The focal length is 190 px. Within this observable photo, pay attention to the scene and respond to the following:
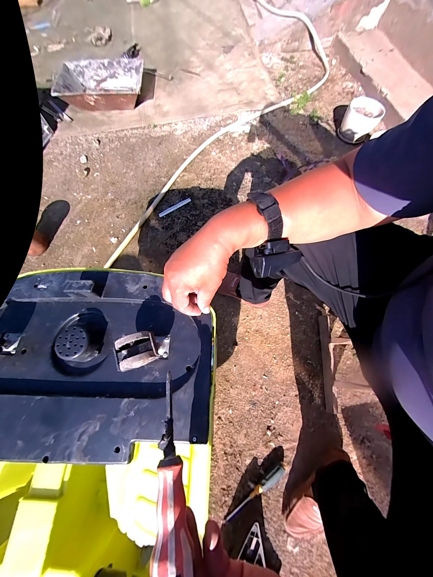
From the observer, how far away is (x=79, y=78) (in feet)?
3.74

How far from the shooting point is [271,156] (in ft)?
3.33

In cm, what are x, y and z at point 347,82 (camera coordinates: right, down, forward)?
(76.1, -119.8, 112.7)

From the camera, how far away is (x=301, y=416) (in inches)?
25.35

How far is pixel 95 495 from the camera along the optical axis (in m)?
0.31

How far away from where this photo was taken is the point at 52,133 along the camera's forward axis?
1064 mm

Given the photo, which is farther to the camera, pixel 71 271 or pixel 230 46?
pixel 230 46

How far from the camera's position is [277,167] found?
0.99m

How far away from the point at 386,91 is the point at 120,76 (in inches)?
58.55

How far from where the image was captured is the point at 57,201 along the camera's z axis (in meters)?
0.92

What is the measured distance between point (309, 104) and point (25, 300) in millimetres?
1618

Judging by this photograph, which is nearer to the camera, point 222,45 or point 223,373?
point 223,373

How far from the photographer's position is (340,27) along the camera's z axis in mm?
1161

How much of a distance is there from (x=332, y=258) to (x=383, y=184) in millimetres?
138

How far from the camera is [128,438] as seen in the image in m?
0.27

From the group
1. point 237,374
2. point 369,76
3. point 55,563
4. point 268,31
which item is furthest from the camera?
point 268,31

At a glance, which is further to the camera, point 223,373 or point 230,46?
point 230,46

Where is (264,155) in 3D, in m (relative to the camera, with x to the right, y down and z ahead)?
(0.255, -0.699, 1.020)

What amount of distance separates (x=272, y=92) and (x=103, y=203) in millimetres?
1180

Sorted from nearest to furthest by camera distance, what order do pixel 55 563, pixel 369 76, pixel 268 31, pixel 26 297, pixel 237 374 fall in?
pixel 55 563 → pixel 26 297 → pixel 237 374 → pixel 369 76 → pixel 268 31

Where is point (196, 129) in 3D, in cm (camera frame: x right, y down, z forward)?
(-11.1, -89.8, 109.7)

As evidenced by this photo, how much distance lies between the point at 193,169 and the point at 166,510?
1.19 meters

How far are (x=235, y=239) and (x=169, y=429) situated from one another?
226mm
